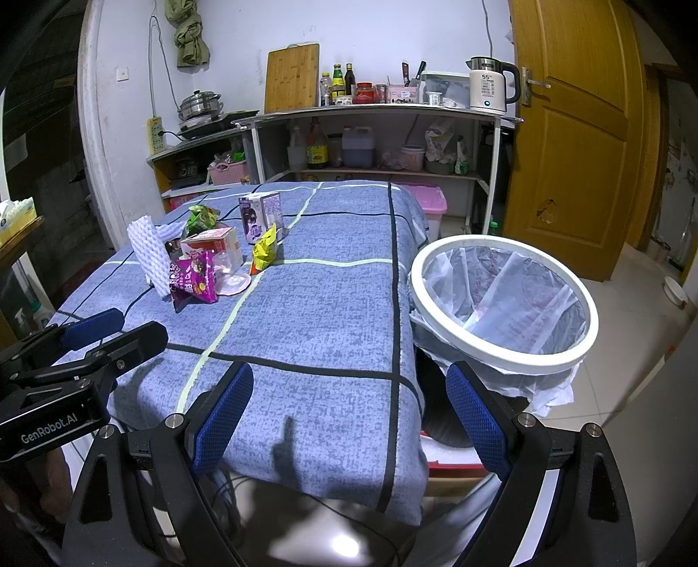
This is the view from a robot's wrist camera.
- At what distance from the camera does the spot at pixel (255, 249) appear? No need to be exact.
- ~31 cm.
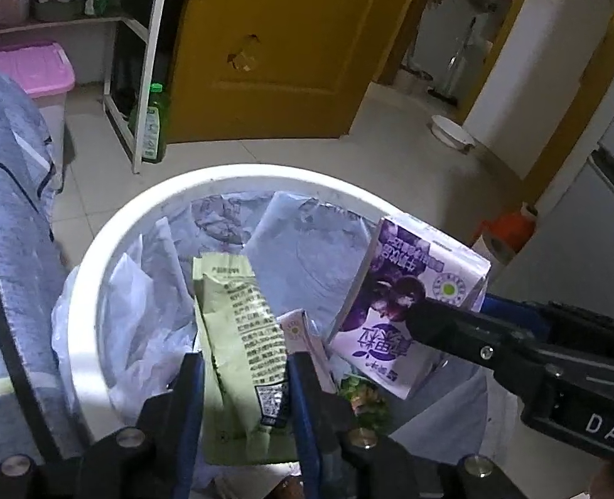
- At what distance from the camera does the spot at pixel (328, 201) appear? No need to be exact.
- ~28 cm.
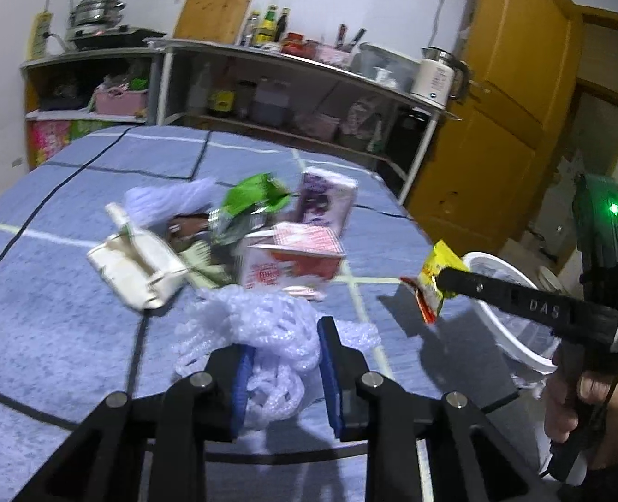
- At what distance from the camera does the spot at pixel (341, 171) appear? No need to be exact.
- ~51 cm.
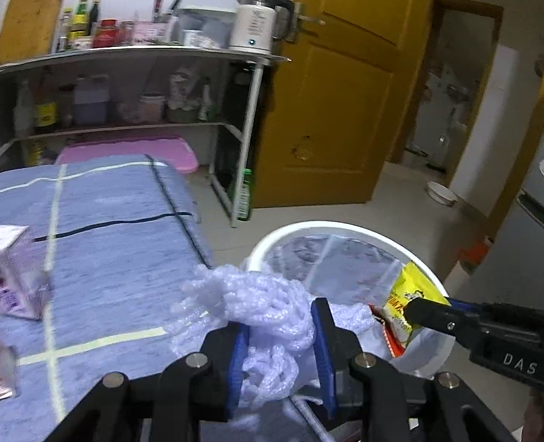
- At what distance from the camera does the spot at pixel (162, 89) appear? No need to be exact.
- ~113 cm.
